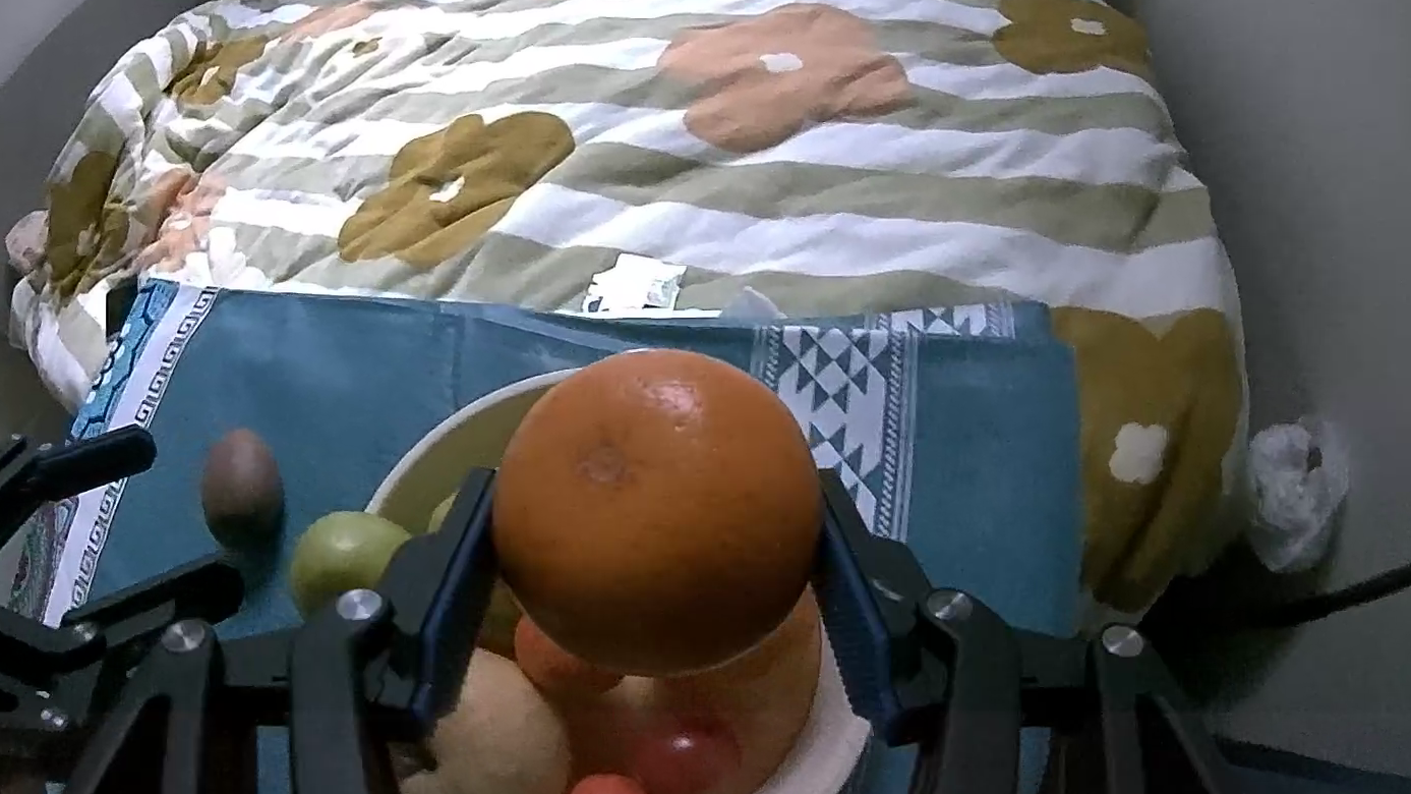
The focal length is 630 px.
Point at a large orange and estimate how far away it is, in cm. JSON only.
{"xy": [655, 490], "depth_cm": 8.5}
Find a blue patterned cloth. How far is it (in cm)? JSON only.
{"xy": [943, 416], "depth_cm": 22.5}
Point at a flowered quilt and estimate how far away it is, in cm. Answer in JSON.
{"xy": [830, 108], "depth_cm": 61.2}
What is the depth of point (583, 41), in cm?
77.1
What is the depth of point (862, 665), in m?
0.071
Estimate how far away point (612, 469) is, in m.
0.088
